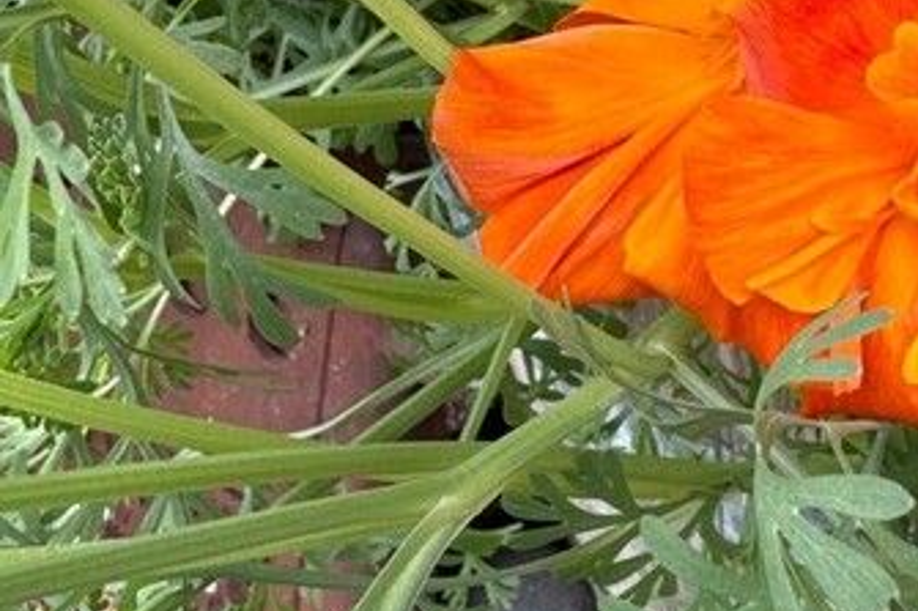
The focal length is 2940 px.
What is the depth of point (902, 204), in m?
0.319
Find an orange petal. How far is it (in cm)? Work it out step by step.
Position in the image: (574, 143)
Opposite edges: (483, 245), (670, 34)
Size in the image = sqrt((670 - 483)^2 + (245 - 34)^2) = 282 px
Physical size ≈ 3.1 cm
Distance = focal length * physical size / size in the image = 2940 * 3.1 / 282 = 32.3 cm
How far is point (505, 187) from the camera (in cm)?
32.5
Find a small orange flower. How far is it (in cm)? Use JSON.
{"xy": [664, 58], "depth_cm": 32.8}
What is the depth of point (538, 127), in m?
0.322
